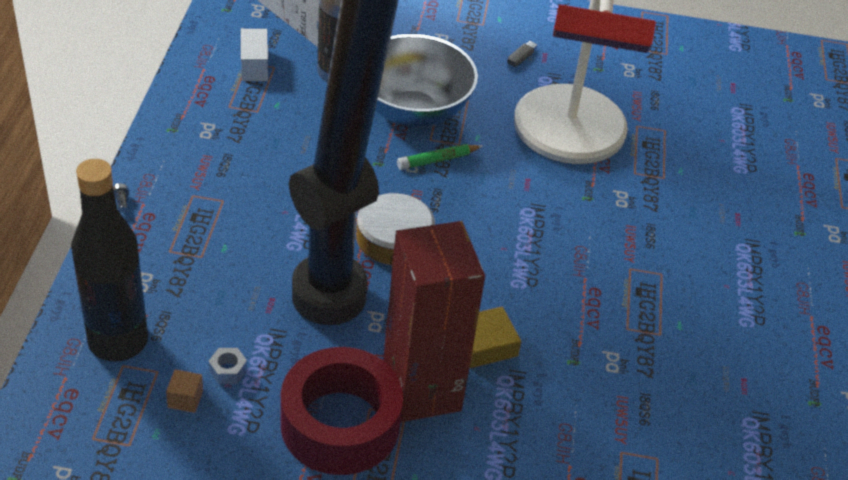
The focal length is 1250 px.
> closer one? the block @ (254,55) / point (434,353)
point (434,353)
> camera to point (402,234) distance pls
approximately 111.4 centimeters
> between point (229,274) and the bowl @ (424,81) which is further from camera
the bowl @ (424,81)
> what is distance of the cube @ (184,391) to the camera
approximately 118.6 centimeters
